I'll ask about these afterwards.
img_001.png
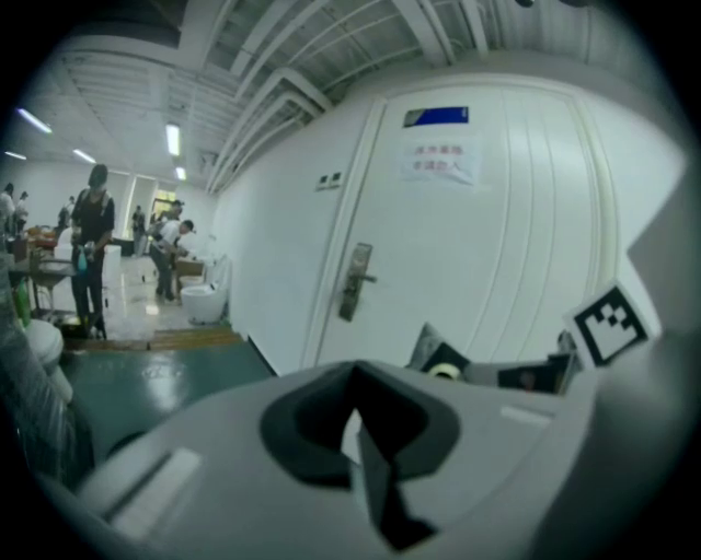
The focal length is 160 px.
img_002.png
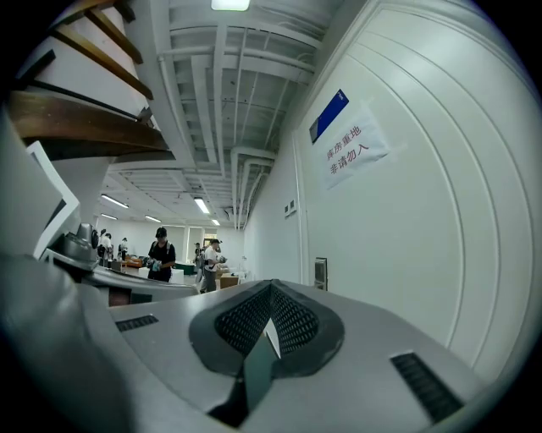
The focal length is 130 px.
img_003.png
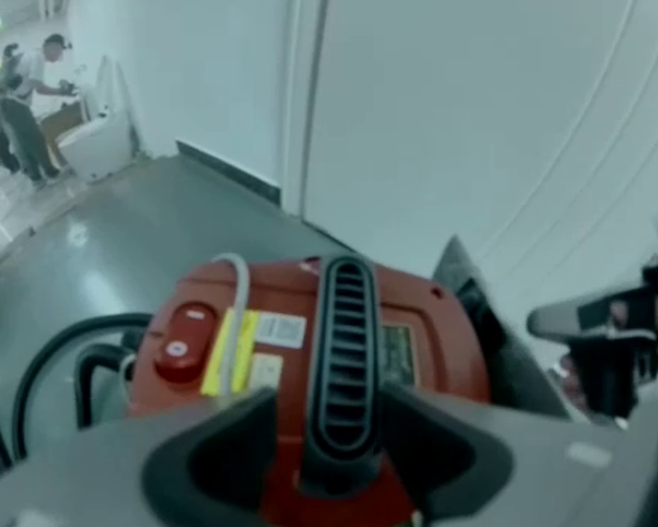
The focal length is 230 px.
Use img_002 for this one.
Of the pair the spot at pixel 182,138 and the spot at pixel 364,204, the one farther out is the spot at pixel 182,138.
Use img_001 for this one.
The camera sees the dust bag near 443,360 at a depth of twenty centimetres.
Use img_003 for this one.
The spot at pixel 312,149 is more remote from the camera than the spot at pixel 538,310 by fifty centimetres.
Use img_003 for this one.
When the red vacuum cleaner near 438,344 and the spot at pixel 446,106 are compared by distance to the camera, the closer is the red vacuum cleaner near 438,344.
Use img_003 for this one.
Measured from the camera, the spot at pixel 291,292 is sixteen centimetres away.
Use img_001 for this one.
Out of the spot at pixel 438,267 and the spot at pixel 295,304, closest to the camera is the spot at pixel 438,267.
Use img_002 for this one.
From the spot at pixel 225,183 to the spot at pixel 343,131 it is two hundred thirty-six centimetres.
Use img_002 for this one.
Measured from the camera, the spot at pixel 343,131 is forty-one centimetres away.
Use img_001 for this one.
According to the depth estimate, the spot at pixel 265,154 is one hundred sixty-seven centimetres from the camera.
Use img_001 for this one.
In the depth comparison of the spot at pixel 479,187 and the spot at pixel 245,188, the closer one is the spot at pixel 479,187.
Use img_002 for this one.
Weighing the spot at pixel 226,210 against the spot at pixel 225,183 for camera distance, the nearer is the spot at pixel 225,183.
